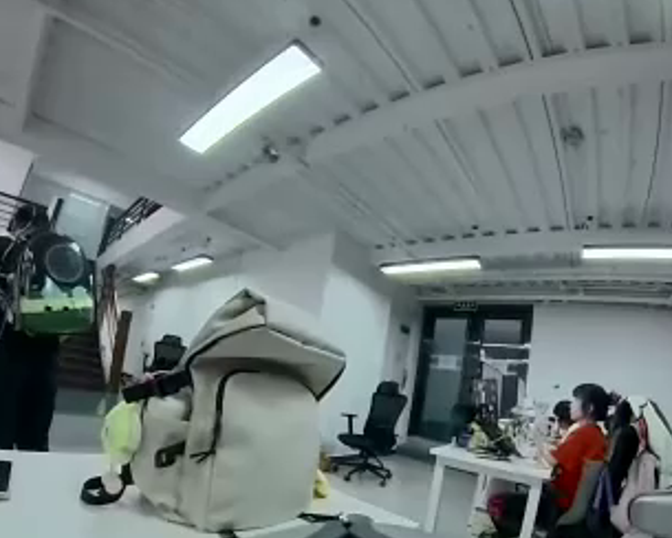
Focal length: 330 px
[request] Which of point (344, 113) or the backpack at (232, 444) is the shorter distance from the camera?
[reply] The backpack at (232, 444) is nearer the lens.
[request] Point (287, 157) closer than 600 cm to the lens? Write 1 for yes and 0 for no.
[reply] 1
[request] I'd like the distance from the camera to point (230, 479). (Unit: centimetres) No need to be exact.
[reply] Estimated at 42 cm.
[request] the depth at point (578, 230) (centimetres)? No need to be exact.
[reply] I'd say 302 cm.
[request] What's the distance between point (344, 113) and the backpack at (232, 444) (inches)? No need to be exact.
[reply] Close to 97 in.
